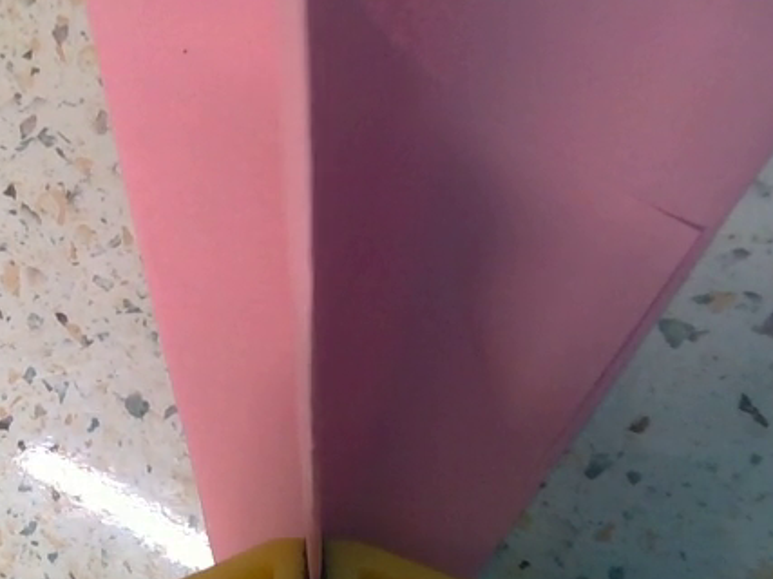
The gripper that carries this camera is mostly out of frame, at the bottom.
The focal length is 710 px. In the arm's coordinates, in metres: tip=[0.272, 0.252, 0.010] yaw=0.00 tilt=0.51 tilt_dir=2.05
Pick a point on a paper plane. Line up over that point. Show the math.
Paper plane: at (449, 198)
Going straight down, the gripper lands at: (321, 569)
Error right in the image ≈ 0.017 m
Error up in the image ≈ 0.049 m
Image right, in the arm's axes = (cos(yaw), sin(yaw)) = (cos(0.00), sin(0.00)) = (1.000, 0.000)
Image up, in the arm's axes = (-sin(yaw), cos(yaw)) = (0.000, 1.000)
Move = error right × image right + error up × image up = 0.017 × (1.000, 0.000) + 0.049 × (0.000, 1.000) = (0.017, 0.049) m
Target = tip + move = (0.272, 0.252) + (0.017, 0.049) = (0.289, 0.301) m
Length of the move = √(0.017² + 0.049²) = 0.052 m
Lined up before moving (within 0.02 m)? 0.052 ≥ 0.02, so no
